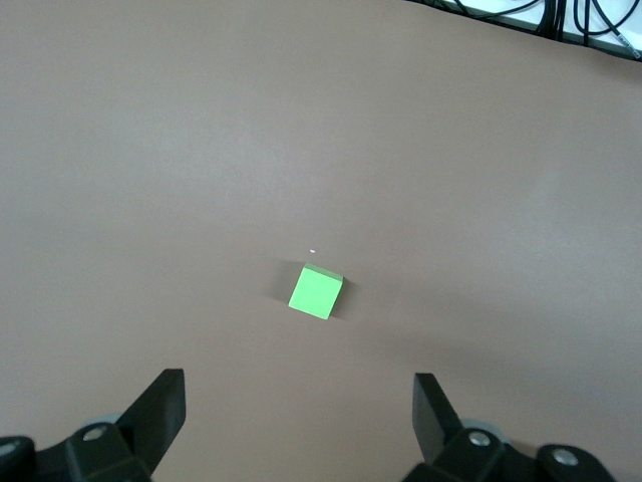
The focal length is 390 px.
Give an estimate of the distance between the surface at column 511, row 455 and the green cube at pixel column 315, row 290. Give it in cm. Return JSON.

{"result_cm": 45.6}

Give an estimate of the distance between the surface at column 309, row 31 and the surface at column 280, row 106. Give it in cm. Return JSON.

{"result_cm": 12.1}

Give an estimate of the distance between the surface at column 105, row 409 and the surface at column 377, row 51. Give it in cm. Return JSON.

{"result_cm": 72.2}

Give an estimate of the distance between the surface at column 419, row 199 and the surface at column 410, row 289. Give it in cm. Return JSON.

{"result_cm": 14.0}

